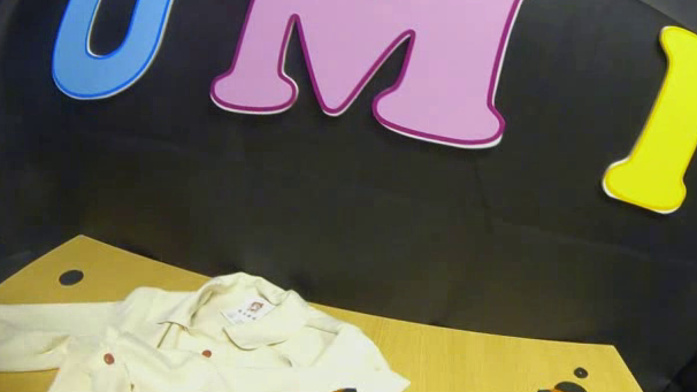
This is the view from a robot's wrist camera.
Q1. Along the camera's optical axis, how much farther is the surface at (411,292) than the shirt at pixel (194,362)? No need to be exact.
A1. About 0.15 meters.

Q2. I want to know how far the shirt at pixel (194,362) is from the surface at (380,199). No need to be exact.
A2. About 0.33 meters.

Q3. The surface at (650,315) — depth? No need to be exact.
A3. About 0.44 meters.

Q4. Tell me which of the surface at (530,144) and the surface at (380,199) is more distant from the lens.
A4. The surface at (380,199).

Q5. Checking: how far is the surface at (674,375) from my camera right now? No need to be exact.
A5. About 0.45 meters.

Q6. Does the gap between the lens and the surface at (177,48) exceed 0.2 meters?
A6. Yes.

Q7. If I'm looking through this camera, how far away is the surface at (387,129)? No need to be exact.
A7. About 0.42 meters.

Q8. How much distance lies between the surface at (387,129) and the surface at (177,48), point to point? No need to be exact.
A8. About 0.32 meters.

